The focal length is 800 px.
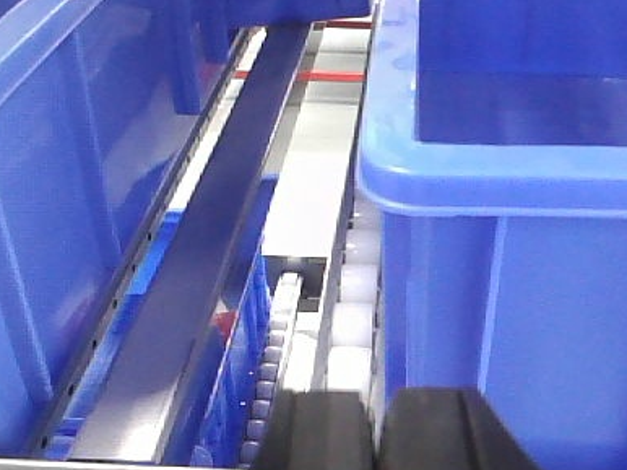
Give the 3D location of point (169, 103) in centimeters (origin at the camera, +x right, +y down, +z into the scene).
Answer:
(-10.0, -9.2, 57.0)

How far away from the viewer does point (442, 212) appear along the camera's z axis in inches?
9.54

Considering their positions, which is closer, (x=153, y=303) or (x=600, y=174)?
(x=600, y=174)

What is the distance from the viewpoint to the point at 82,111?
0.404 m

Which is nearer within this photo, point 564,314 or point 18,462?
point 564,314

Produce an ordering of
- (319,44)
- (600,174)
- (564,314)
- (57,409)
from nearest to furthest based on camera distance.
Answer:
(600,174)
(564,314)
(57,409)
(319,44)

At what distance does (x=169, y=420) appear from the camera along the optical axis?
36.6 centimetres

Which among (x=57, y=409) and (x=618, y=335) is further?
(x=57, y=409)

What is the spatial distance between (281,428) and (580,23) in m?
0.628

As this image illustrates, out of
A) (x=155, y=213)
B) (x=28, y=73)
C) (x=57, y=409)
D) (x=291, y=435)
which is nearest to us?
(x=291, y=435)

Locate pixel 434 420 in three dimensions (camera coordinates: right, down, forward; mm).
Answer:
(15, 24, 101)

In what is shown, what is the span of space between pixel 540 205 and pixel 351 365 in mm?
211

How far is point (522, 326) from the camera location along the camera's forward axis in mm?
276

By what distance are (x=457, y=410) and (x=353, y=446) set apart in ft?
0.053

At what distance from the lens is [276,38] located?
2.388 feet

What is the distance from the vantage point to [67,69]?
0.379 meters

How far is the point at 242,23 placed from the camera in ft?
2.416

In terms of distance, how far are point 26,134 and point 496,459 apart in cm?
30.1

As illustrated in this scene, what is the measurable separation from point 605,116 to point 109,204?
387 mm

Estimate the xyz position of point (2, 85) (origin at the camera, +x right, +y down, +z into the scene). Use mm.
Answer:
(-115, -55, 308)

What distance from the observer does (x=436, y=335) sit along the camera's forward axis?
0.283m

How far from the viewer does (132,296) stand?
49.0 cm

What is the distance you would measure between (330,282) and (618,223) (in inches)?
9.32
